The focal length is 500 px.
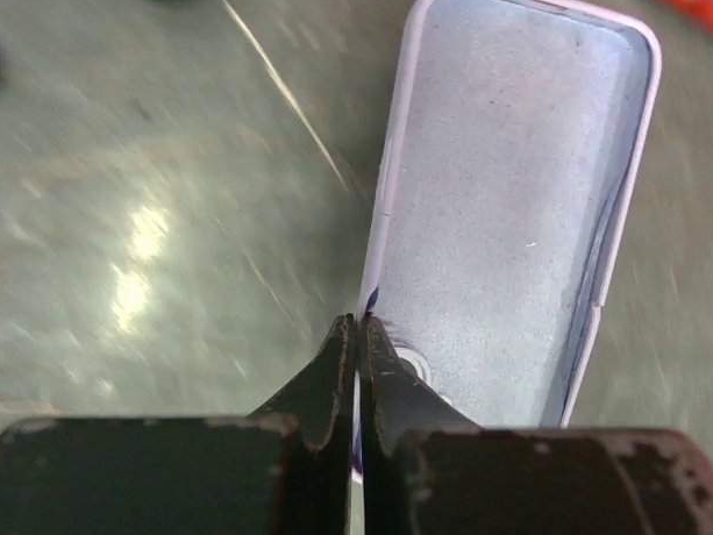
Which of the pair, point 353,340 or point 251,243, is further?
point 251,243

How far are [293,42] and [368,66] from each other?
2.6 centimetres

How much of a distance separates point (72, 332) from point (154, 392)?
0.035 m

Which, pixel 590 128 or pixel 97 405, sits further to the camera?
pixel 97 405

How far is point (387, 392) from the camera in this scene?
3.52 inches

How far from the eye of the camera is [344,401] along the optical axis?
0.087 meters

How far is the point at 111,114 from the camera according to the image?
0.164 m

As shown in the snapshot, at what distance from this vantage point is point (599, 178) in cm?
15.3

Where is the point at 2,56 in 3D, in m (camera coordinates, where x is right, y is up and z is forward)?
(-0.110, 0.066, 0.156)

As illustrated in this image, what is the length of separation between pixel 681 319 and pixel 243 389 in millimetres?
186

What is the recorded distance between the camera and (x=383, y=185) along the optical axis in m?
0.144

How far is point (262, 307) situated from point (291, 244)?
2.6 cm

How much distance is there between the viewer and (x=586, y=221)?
0.155m

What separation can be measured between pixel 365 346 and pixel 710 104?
7.08 inches

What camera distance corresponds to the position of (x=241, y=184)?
0.175 m

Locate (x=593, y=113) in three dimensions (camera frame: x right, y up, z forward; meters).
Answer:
(0.071, 0.046, 0.149)

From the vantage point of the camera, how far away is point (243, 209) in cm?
17.7

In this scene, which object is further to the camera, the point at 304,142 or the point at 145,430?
the point at 304,142

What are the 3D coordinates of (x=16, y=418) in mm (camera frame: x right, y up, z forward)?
(-121, -54, 179)

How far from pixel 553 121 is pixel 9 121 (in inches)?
6.66

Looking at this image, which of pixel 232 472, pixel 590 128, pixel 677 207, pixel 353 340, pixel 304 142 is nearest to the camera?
pixel 232 472

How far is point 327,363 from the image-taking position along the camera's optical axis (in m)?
0.105

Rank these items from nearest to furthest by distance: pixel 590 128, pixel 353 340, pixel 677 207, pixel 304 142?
pixel 353 340
pixel 590 128
pixel 304 142
pixel 677 207
